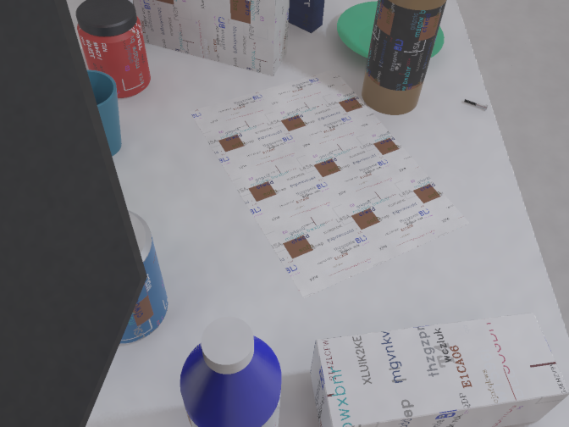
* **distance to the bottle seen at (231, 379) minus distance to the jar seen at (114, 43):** -32 centimetres
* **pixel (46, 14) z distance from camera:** 23 centimetres
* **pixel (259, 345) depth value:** 36 centimetres
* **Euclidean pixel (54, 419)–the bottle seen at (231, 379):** 9 centimetres
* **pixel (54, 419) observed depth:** 30 centimetres
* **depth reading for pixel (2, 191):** 22 centimetres
